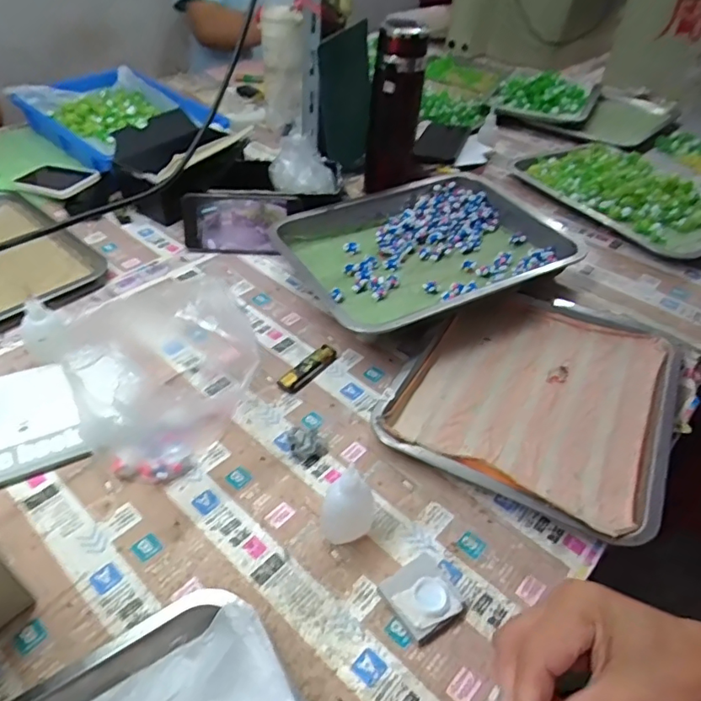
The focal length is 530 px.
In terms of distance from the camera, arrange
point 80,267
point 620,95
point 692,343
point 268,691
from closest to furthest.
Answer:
point 268,691 → point 692,343 → point 80,267 → point 620,95

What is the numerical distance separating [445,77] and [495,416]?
2.618ft

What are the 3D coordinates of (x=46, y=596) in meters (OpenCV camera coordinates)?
(-0.229, 0.186, 0.385)

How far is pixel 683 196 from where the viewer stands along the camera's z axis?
77.7 cm

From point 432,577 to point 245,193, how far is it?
1.727 ft

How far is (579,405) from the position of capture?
1.821ft

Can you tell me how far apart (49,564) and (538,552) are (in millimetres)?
396

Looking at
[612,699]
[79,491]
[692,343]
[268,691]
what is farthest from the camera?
[692,343]

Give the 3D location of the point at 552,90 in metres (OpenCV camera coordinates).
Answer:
(0.330, -0.426, 0.891)

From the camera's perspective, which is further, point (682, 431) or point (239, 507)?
point (682, 431)

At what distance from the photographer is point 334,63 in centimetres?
69.3

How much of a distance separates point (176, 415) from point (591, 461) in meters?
0.400

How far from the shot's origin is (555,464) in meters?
0.500

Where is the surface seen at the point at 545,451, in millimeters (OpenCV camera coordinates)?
(189, 98, 513)

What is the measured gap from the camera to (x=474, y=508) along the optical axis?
46.6cm

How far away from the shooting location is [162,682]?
34.1cm

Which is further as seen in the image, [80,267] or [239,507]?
[80,267]

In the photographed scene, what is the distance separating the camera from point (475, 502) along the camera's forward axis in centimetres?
47.1

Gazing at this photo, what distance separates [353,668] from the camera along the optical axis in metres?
0.363

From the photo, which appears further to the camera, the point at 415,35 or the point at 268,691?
the point at 415,35

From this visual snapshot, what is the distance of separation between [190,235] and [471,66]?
0.676 meters

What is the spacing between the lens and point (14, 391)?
0.524 m

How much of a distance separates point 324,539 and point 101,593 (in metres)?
0.175
